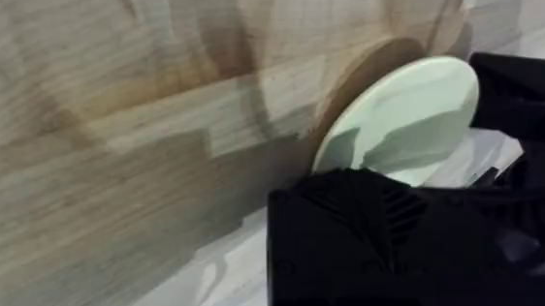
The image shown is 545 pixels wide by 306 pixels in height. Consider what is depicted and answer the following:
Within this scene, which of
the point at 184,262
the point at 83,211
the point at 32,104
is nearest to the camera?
the point at 32,104

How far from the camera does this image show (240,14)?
0.12m

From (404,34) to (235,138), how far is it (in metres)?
0.12

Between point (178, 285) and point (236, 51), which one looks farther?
point (178, 285)

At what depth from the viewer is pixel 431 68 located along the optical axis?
0.19 meters

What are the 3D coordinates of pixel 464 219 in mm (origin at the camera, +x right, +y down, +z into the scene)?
(81, 28, 153)

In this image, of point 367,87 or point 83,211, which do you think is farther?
point 367,87

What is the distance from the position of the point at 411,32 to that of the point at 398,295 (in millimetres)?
148

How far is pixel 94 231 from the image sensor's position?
0.400 ft

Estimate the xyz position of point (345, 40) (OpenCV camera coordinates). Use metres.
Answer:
(0.033, -0.052, 0.163)

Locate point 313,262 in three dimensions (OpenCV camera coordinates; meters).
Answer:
(0.015, 0.040, 0.130)

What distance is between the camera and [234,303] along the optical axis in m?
0.22

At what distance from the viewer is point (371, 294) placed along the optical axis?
0.368 feet

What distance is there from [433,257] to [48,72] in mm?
140

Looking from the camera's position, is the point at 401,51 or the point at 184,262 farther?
the point at 401,51

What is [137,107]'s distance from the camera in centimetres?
10.9

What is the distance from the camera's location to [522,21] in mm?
319

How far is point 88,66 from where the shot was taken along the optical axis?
3.69 inches

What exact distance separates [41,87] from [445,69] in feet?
0.60

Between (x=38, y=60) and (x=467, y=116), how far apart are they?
0.22 meters

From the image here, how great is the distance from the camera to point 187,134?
0.421 feet

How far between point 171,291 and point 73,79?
0.384ft

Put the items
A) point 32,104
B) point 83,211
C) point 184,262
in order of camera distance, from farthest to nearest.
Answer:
point 184,262
point 83,211
point 32,104
